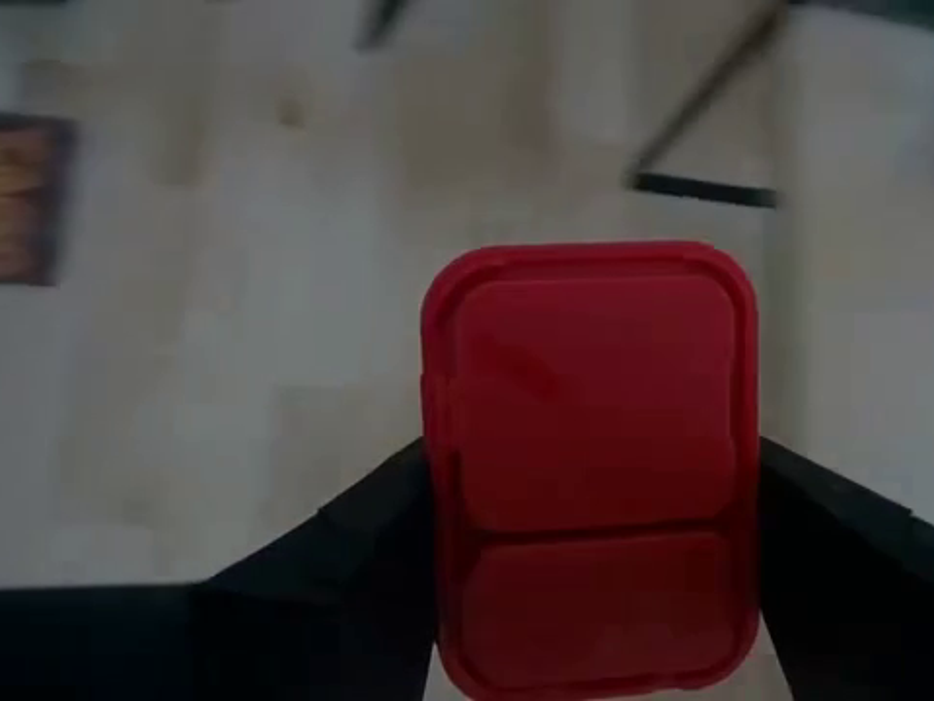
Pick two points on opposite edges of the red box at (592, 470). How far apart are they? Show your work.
Actual size ≈ 4.6 cm
Opposite edges: (432, 473), (755, 468)
Size in the image = √((755 - 432)² + (473 - 468)²) = 323 px
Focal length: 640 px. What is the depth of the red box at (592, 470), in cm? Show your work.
Distance = focal length · actual size / size in the image = 640 · 4.6 / 323 = 9.1 cm
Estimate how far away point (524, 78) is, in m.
0.349
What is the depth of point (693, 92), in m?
0.371
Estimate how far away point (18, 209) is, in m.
0.283
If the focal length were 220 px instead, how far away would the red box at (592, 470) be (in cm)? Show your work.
Distance = focal length · actual size / size in the image = 220 · 4.6 / 323 = 3.1 cm
